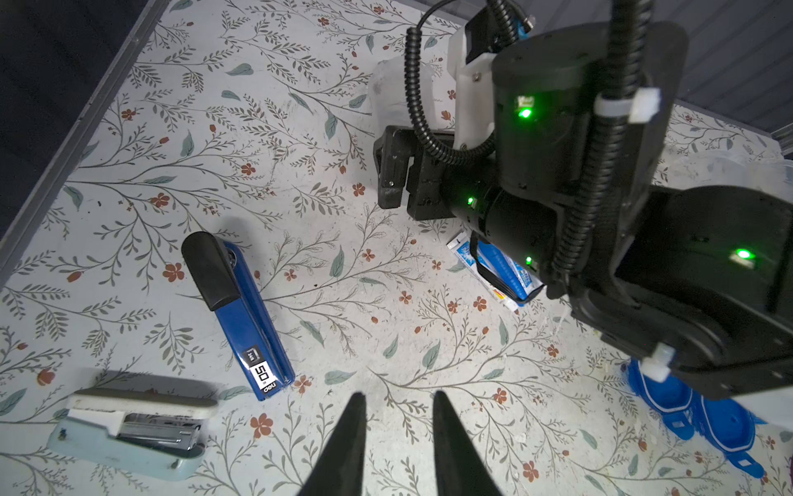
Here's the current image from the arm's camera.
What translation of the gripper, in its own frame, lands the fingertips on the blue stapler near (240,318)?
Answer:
5.1 inches to the left, 2.6 inches down, 4.8 inches forward
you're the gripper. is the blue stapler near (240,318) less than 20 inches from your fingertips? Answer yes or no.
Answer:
yes
